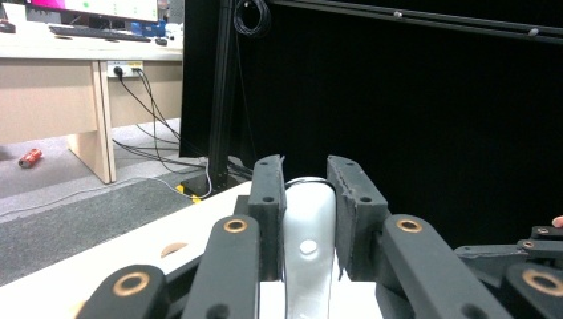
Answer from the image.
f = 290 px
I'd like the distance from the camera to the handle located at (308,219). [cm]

7.9

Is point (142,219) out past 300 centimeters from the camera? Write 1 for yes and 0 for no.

0

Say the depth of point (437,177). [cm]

103.1

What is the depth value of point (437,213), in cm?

106.1

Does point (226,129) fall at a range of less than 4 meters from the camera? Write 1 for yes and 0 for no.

1

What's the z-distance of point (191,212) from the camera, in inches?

20.3

